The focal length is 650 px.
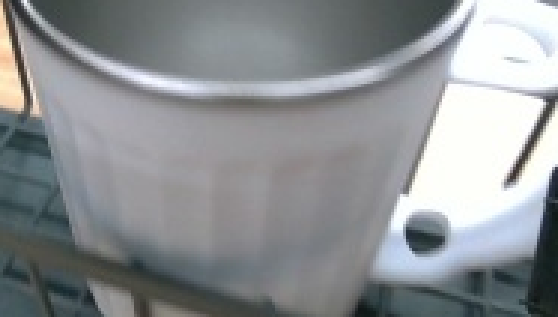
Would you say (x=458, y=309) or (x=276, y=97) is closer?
(x=276, y=97)

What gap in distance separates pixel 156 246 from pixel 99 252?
0.017 metres

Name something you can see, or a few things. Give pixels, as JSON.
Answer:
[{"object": "mug", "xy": [240, 91]}]

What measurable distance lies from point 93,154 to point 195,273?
0.109ft

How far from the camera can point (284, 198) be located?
0.114 m

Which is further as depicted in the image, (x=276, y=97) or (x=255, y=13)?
(x=255, y=13)

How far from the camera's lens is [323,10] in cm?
16.1

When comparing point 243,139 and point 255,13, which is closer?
point 243,139

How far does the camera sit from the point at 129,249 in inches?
5.09

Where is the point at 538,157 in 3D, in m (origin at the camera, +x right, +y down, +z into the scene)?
(0.109, -0.001, 0.300)

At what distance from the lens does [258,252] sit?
0.125 meters

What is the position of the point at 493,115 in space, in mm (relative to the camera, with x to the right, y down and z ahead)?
(96, -20, 316)

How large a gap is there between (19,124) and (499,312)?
0.174m

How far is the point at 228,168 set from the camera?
10.7 centimetres

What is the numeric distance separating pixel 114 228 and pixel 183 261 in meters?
0.015

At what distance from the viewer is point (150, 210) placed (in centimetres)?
11.8

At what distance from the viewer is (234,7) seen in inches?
6.54

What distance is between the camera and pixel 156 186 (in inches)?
4.40
